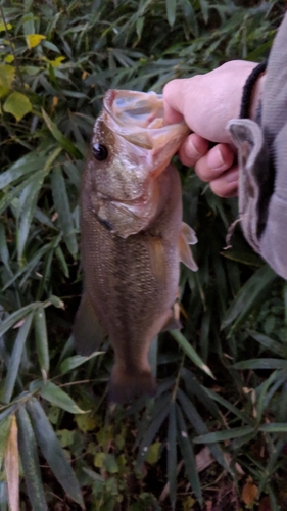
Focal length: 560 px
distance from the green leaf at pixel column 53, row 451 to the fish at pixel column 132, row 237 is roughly 11.4 inches
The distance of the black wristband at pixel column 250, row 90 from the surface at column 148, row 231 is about 6.1 inches.
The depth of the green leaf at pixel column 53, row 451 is 25.1 inches.
